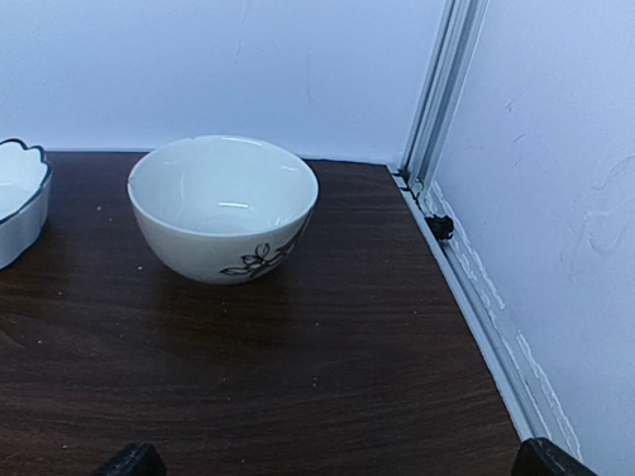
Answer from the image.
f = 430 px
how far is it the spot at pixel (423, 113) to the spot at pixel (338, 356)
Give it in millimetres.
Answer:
304mm
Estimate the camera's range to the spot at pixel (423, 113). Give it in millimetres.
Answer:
445mm
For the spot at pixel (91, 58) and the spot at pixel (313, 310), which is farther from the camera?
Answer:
the spot at pixel (91, 58)
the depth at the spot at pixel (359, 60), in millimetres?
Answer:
409mm
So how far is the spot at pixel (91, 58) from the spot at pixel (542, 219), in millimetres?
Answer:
432mm
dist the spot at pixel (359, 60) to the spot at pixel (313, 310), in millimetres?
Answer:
269mm
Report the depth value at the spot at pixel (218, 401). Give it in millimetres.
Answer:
208mm
